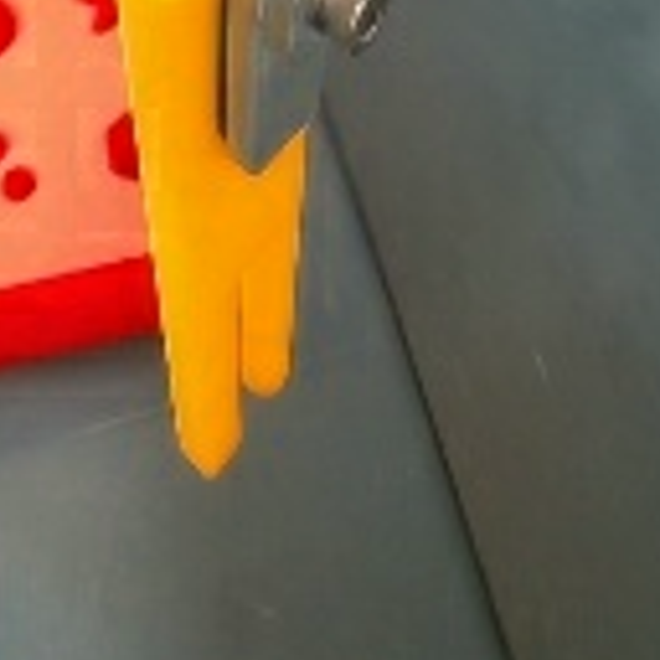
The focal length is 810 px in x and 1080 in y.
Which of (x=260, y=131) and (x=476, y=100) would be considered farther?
(x=476, y=100)

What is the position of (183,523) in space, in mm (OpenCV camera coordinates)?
(-62, 61, 338)

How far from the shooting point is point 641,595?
0.315m

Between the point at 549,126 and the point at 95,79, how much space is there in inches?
7.84

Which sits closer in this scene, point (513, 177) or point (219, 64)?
point (219, 64)

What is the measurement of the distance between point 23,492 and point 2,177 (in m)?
0.101

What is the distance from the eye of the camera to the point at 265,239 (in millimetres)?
182

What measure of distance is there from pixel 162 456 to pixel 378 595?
0.099 metres

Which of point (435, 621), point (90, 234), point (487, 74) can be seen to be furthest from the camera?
point (487, 74)

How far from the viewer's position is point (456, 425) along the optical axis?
0.364m

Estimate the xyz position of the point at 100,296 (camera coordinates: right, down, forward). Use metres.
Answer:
(-0.097, -0.010, 0.333)

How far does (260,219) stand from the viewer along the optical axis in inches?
6.91

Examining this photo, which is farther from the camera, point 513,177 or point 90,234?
point 513,177

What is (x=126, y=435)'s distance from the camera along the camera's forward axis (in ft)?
1.138

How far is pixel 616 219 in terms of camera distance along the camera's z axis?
335 millimetres

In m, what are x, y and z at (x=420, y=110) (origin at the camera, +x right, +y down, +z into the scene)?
(0.043, -0.079, 0.394)

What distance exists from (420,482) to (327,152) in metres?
0.139

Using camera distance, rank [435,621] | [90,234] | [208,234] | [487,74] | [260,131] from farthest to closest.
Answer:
[487,74], [435,621], [90,234], [208,234], [260,131]

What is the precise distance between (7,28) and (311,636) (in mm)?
255

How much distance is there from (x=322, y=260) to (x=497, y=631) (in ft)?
0.475

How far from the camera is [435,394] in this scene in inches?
14.60

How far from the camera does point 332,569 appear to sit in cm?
34.4

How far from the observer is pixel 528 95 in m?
0.362
